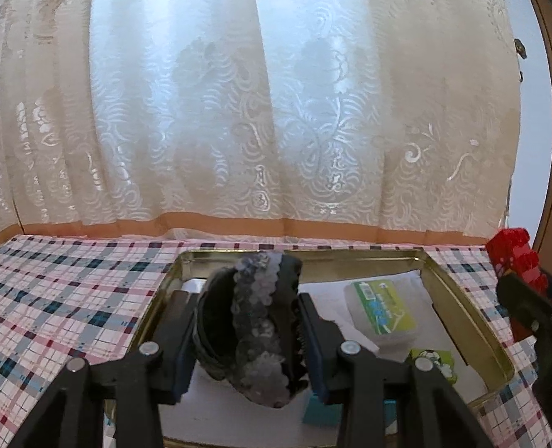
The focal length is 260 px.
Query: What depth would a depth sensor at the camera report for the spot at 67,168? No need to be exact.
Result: about 32 cm
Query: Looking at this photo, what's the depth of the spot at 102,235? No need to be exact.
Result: about 38 cm
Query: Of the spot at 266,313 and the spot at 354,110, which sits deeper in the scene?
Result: the spot at 354,110
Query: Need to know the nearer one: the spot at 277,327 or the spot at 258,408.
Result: the spot at 277,327
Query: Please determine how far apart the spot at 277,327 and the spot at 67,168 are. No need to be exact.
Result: about 45 cm
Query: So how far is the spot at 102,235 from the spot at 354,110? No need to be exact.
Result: about 45 cm
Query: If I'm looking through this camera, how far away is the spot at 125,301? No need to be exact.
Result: about 24 cm
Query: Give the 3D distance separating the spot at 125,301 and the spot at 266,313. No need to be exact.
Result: about 23 cm
